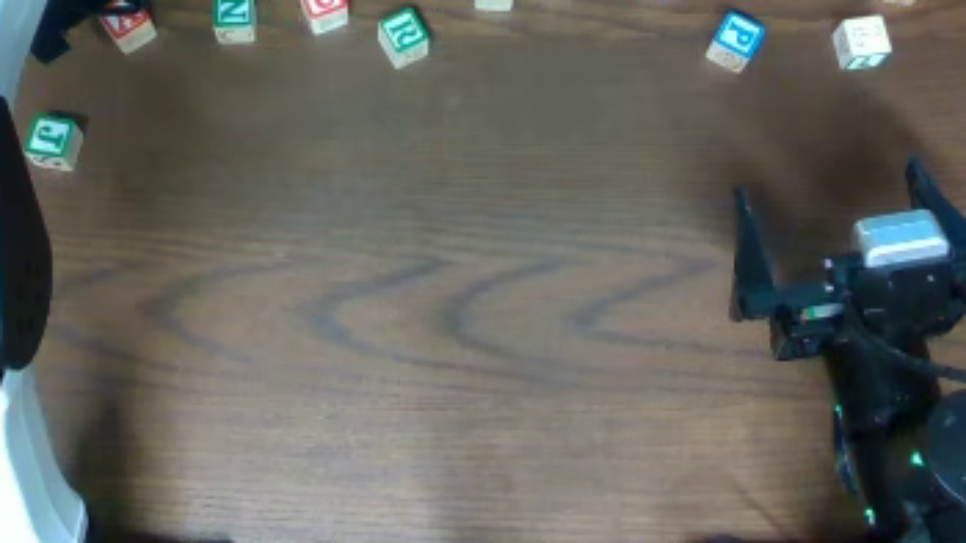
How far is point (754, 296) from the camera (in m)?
0.706
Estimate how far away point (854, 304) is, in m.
0.695
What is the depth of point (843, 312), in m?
0.695
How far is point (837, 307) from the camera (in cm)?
69.6
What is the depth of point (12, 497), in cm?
60.2
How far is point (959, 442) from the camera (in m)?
0.596
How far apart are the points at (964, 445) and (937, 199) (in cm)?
17.3
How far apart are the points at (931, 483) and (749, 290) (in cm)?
14.2
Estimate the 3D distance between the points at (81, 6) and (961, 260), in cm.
54.3
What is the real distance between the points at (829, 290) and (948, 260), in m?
0.078
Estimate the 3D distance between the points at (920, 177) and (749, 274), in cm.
12.2
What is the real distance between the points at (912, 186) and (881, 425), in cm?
15.1
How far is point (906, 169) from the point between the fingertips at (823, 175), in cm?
4.8
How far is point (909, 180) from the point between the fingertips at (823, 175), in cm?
4.9
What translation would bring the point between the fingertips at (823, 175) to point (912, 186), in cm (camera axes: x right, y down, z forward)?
5.0, 0.6, -0.9
